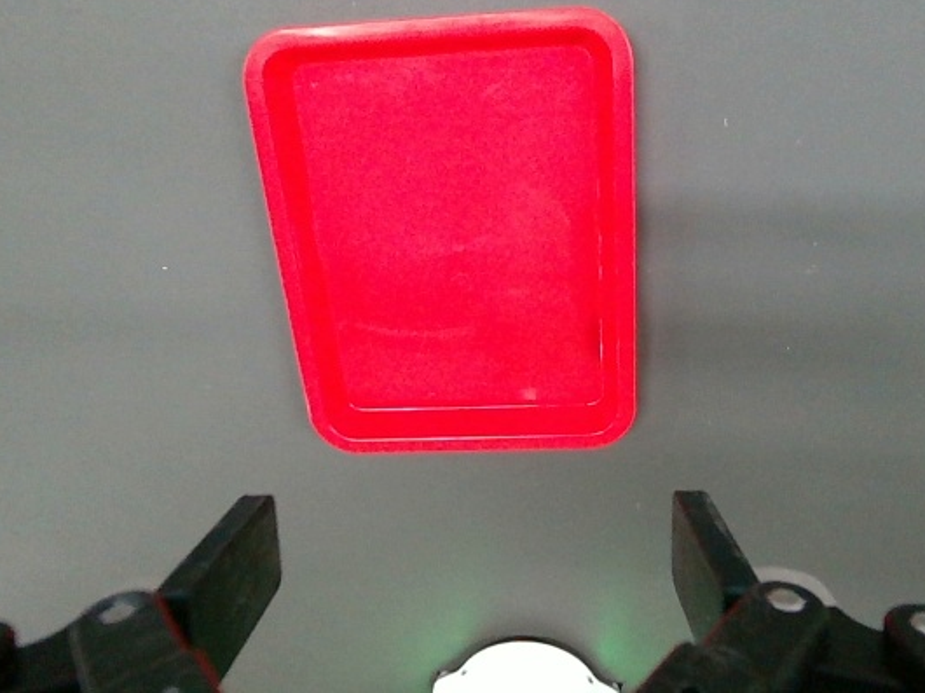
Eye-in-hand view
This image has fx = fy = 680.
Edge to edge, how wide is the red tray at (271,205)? 26.8 centimetres
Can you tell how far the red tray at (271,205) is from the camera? 49.2 centimetres
